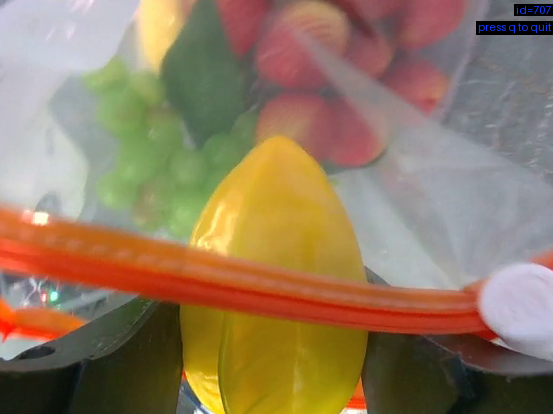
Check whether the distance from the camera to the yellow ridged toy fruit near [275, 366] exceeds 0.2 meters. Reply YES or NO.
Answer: NO
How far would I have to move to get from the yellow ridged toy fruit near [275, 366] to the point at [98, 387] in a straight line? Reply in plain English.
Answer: The distance separating the yellow ridged toy fruit near [275, 366] and the point at [98, 387] is roughly 0.048 meters.
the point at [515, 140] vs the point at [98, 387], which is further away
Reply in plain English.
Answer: Comparing the point at [515, 140] with the point at [98, 387], the object at greater depth is the point at [515, 140].
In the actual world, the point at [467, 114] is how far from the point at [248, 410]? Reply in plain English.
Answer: The straight-line distance between the point at [467, 114] and the point at [248, 410] is 0.205 meters.
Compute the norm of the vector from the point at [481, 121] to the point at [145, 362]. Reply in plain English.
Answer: The Euclidean distance from the point at [481, 121] to the point at [145, 362] measures 0.219 meters.
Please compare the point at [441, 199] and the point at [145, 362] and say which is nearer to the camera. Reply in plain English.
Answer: Depth-wise, of the point at [441, 199] and the point at [145, 362], the nearer is the point at [145, 362].
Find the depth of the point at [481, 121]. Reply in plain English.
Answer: The distance between the lens and the point at [481, 121] is 0.234 meters.
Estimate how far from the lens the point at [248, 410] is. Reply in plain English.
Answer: The distance between the camera and the point at [248, 410] comes out to 0.105 meters.
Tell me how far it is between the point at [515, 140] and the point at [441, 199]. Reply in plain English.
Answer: Measured point to point, the point at [515, 140] and the point at [441, 199] are 0.051 meters apart.
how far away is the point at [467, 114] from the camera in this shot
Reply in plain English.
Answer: Looking through the camera, the point at [467, 114] is about 0.236 meters away.
